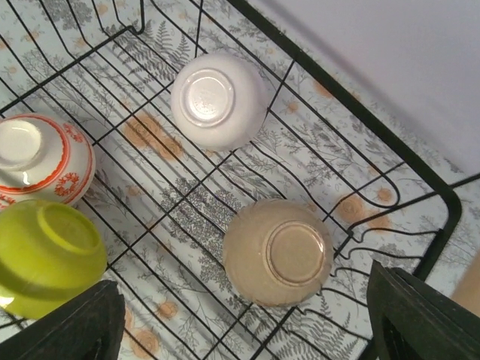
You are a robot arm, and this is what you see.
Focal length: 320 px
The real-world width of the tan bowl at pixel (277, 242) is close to 4.2 inches.
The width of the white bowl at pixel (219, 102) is 4.1 inches.
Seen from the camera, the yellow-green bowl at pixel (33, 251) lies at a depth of 9.3 inches.
